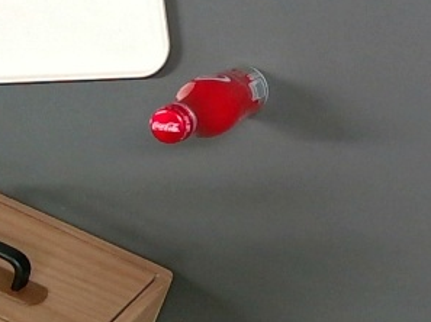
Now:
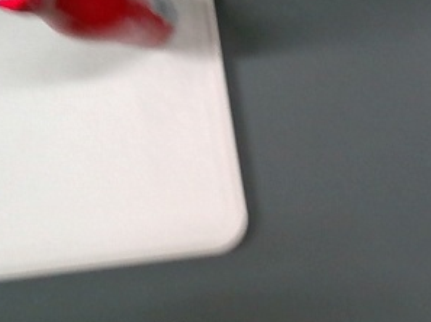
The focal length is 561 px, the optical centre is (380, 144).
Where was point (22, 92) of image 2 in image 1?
out of view
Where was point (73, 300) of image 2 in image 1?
[20, 112]
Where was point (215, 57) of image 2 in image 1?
out of view
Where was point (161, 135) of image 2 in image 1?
out of view
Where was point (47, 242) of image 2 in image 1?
out of view
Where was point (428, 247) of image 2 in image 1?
[331, 92]
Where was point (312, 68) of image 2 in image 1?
out of view
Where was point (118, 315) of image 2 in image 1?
[58, 128]
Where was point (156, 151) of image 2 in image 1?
out of view
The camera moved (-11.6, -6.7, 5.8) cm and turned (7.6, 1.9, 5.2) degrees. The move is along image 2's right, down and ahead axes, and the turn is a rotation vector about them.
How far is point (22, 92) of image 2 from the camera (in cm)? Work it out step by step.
Match in image 1: out of view, so can't triangulate
Depth by eye: about 50.0 cm
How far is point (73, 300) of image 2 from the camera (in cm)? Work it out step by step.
Match in image 1: (20, 112)
Lens distortion: too large to triangulate
Depth by eye: about 52.1 cm
